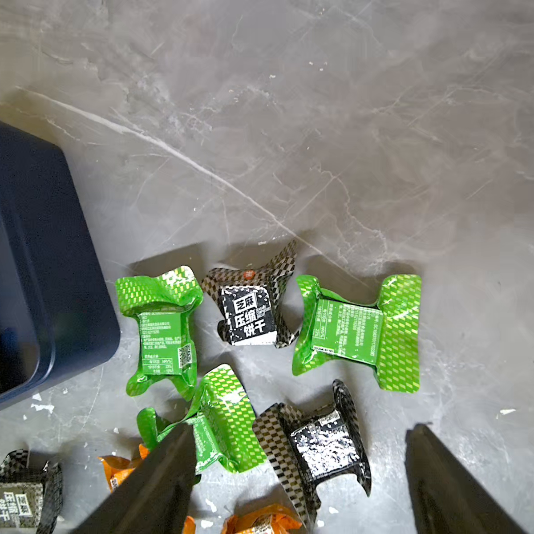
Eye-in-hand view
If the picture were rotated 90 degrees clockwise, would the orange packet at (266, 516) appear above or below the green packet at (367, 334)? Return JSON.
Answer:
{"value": "above"}
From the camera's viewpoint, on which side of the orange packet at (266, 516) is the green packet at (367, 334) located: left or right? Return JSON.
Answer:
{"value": "right"}
